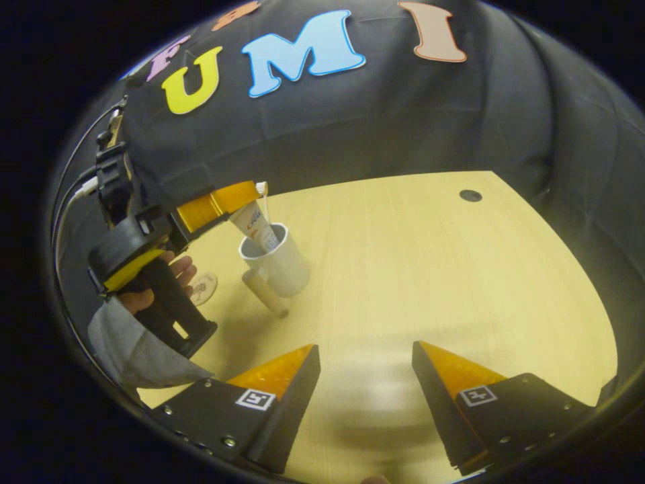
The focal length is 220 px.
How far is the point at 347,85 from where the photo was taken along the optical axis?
42.3cm

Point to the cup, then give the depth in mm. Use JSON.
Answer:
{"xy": [278, 265], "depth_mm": 293}

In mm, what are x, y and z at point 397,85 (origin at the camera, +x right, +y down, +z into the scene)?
(160, -460, 391)

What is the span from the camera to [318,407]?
18.8cm

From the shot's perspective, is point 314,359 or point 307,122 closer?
point 314,359

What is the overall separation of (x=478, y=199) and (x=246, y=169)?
0.696 metres

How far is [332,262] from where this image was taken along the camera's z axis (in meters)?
0.375

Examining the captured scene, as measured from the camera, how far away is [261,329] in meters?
0.304

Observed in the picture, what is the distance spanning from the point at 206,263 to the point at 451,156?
0.726 meters

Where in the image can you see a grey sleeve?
(130, 346)

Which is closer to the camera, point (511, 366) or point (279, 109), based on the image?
point (511, 366)

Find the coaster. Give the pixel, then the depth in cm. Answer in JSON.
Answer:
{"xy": [203, 288], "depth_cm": 40.7}

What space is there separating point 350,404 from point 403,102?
0.694 meters

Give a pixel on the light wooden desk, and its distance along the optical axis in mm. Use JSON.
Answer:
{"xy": [446, 282], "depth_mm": 274}

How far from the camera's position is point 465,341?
0.198 metres

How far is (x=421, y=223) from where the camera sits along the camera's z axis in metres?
0.388

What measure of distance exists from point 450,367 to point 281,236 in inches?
11.55

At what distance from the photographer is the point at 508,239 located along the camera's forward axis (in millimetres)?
287

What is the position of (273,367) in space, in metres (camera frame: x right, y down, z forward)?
(-0.035, 0.085, 0.109)

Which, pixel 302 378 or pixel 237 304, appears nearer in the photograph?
pixel 302 378

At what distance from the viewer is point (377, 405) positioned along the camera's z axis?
17.3 cm
